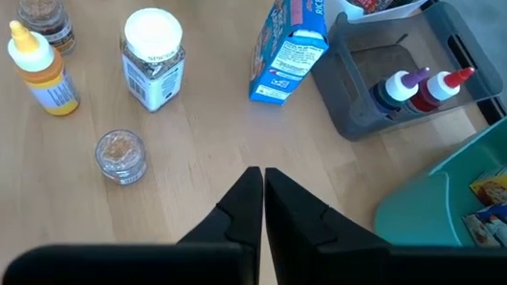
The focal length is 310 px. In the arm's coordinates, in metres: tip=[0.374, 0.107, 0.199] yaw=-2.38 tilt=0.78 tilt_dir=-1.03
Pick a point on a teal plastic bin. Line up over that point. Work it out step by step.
Teal plastic bin: pixel (421, 212)
Where the gripper would land: (200, 230)
Offset right in the picture ≈ 0.184 m
Offset up in the picture ≈ 0.011 m
Picture right, in the arm's axes = (cos(yaw), sin(yaw)) = (cos(-2.38), sin(-2.38)) = (-0.724, -0.690)
Picture up, in the arm's axes = (-sin(yaw), cos(yaw)) = (0.690, -0.724)
Move = offset right · picture right + offset up · picture up = 0.184 · (-0.724, -0.690) + 0.011 · (0.690, -0.724) = (-0.126, -0.135) m
Target = tip + move = (0.374, 0.107) + (-0.126, -0.135) = (0.248, -0.028) m
Distance to move = √((-0.126)² + (-0.135)²) = 0.185 m
Lined up before the move (within 0.02 m)? 0.185 ≥ 0.02, so no
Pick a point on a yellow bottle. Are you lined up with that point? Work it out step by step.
Yellow bottle: pixel (38, 59)
Where the gripper would land: (200, 230)
Offset right in the picture ≈ -0.137 m
Offset up in the picture ≈ 0.111 m
Picture right, in the arm's axes = (cos(yaw), sin(yaw)) = (cos(-2.38), sin(-2.38)) = (-0.724, -0.690)
Picture up, in the arm's axes = (-sin(yaw), cos(yaw)) = (0.690, -0.724)
Move = offset right · picture right + offset up · picture up = -0.137 · (-0.724, -0.690) + 0.111 · (0.690, -0.724) = (0.176, 0.014) m
Target = tip + move = (0.374, 0.107) + (0.176, 0.014) = (0.550, 0.121) m
Distance to move = √(0.176² + 0.014²) = 0.177 m
Lined up (within 0.02 m)? 0.177 ≥ 0.02, so no
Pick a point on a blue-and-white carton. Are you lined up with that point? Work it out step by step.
Blue-and-white carton: pixel (291, 44)
Where the gripper would land: (200, 230)
Offset right in the picture ≈ 0.059 m
Offset up in the picture ≈ 0.145 m
Picture right, in the arm's axes = (cos(yaw), sin(yaw)) = (cos(-2.38), sin(-2.38)) = (-0.724, -0.690)
Picture up, in the arm's axes = (-sin(yaw), cos(yaw)) = (0.690, -0.724)
Move = offset right · picture right + offset up · picture up = 0.059 · (-0.724, -0.690) + 0.145 · (0.690, -0.724) = (0.057, -0.146) m
Target = tip + move = (0.374, 0.107) + (0.057, -0.146) = (0.431, -0.039) m
Distance to move = √(0.057² + (-0.146)²) = 0.157 m
Lined up (within 0.02 m)? 0.157 ≥ 0.02, so no
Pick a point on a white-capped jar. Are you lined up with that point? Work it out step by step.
White-capped jar: pixel (153, 50)
Where the gripper would land: (200, 230)
Offset right in the picture ≈ -0.053 m
Offset up in the picture ≈ 0.124 m
Picture right, in the arm's axes = (cos(yaw), sin(yaw)) = (cos(-2.38), sin(-2.38)) = (-0.724, -0.690)
Picture up, in the arm's axes = (-sin(yaw), cos(yaw)) = (0.690, -0.724)
Move = offset right · picture right + offset up · picture up = -0.053 · (-0.724, -0.690) + 0.124 · (0.690, -0.724) = (0.124, -0.053) m
Target = tip + move = (0.374, 0.107) + (0.124, -0.053) = (0.498, 0.054) m
Distance to move = √(0.124² + (-0.053)²) = 0.135 m
Lined up (within 0.02 m)? 0.135 ≥ 0.02, so no
